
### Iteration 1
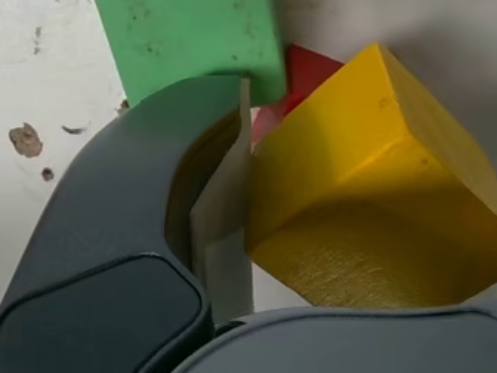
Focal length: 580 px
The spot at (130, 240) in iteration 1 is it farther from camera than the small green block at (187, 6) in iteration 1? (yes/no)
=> no
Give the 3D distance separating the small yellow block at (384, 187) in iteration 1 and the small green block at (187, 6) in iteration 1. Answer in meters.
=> 0.066

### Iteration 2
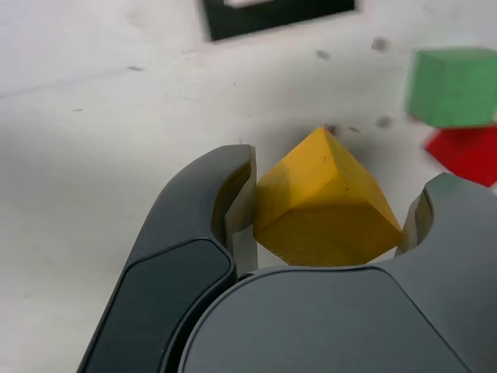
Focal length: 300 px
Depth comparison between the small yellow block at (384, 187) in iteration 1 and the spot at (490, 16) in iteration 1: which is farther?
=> spot at (490, 16) in iteration 1
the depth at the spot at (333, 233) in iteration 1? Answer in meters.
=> 0.111

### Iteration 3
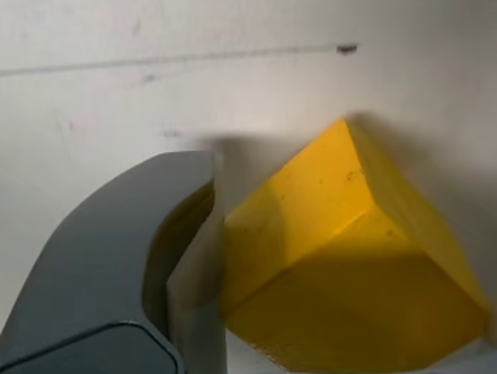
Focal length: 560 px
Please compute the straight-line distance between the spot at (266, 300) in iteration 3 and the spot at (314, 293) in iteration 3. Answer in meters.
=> 0.009
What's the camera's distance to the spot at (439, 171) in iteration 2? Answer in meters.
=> 0.250

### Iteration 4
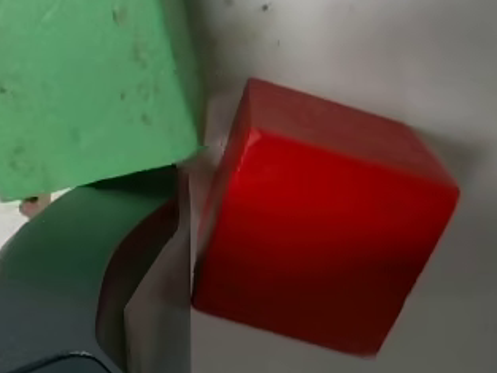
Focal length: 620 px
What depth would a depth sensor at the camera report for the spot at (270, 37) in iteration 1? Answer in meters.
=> 0.140
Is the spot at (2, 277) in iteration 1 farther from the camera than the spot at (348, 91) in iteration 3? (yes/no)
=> yes
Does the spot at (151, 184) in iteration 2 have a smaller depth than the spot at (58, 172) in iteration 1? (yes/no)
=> no
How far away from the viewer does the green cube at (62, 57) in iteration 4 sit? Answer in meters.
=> 0.102
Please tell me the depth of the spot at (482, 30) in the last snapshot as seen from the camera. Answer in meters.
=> 0.149
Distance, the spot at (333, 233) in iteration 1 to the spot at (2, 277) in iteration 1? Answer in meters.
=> 0.170
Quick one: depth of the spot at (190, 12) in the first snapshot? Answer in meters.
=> 0.137
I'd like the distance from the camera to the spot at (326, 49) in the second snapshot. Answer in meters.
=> 0.201
